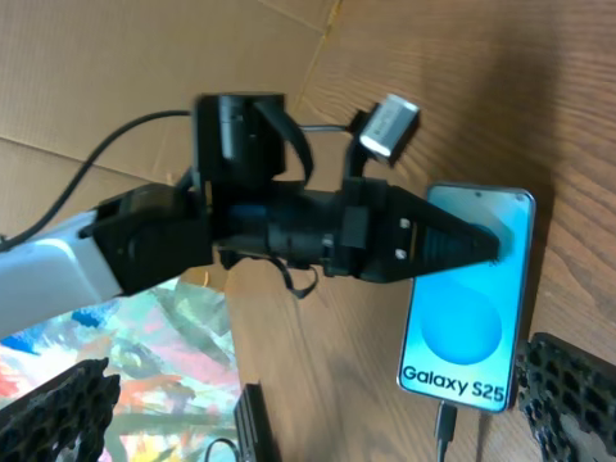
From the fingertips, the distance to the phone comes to 218 mm.
